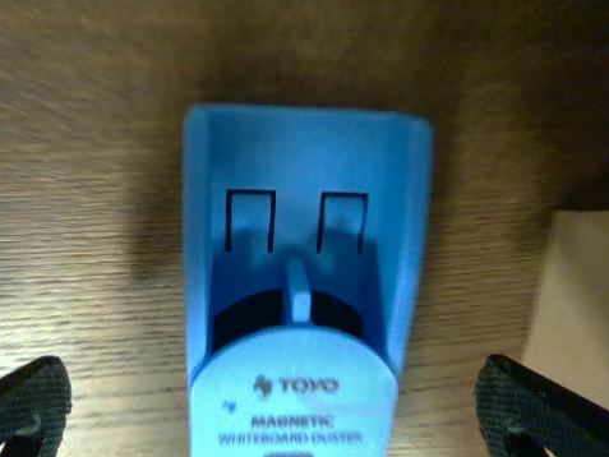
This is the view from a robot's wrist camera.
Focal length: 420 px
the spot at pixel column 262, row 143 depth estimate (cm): 9.4
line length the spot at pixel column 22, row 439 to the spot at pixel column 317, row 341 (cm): 6.3
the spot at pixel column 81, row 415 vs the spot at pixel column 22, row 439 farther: spot at pixel column 81, row 415
